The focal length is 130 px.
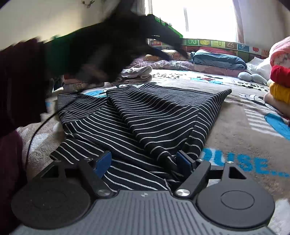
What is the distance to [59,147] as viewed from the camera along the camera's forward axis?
0.495ft

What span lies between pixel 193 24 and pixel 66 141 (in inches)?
78.28

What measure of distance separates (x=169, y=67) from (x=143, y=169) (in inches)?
51.54

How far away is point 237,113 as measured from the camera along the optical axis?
0.252 m

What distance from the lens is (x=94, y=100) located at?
332 mm

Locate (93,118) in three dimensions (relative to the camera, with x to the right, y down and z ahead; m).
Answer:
(-0.094, -0.007, 0.239)

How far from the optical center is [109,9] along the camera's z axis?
1.745m

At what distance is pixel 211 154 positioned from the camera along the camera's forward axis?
0.146 m

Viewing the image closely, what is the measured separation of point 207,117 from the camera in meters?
0.196

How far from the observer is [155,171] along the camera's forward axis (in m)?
0.125

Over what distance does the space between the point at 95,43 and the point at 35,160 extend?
0.191 m

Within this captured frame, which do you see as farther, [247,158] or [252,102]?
[252,102]

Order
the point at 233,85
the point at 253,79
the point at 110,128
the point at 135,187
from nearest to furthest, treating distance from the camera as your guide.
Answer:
the point at 135,187, the point at 110,128, the point at 233,85, the point at 253,79

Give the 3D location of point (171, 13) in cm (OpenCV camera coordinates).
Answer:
(39.8, -156.5, 143.4)

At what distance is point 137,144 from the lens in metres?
0.167

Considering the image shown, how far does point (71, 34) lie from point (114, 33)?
0.060 meters

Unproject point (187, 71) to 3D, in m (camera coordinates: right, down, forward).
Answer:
(0.413, -0.477, 1.154)

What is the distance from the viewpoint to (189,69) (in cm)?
116.1

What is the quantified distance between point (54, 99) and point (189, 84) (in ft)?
1.842

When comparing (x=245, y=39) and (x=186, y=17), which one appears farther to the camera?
(x=186, y=17)

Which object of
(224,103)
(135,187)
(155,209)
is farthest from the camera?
(224,103)

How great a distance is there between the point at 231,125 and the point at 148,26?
21.4 cm
